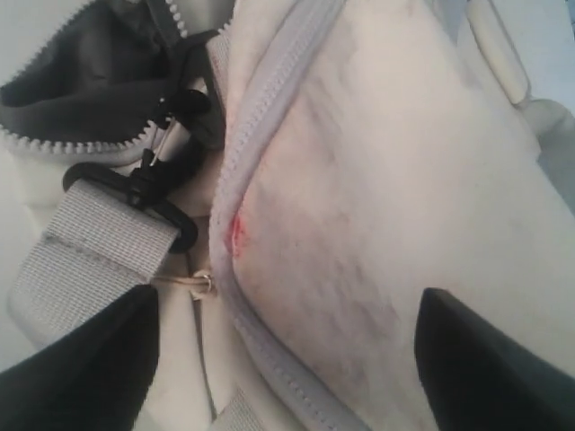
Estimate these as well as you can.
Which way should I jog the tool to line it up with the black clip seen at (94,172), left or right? That's left.
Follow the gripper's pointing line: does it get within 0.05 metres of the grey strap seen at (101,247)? No
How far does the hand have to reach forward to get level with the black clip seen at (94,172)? Something like 0.053 metres.
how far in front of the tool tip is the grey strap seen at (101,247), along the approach Approximately 0.040 metres.
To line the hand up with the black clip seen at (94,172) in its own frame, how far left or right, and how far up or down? You'd move 0.071 metres to the left and 0.023 metres up.
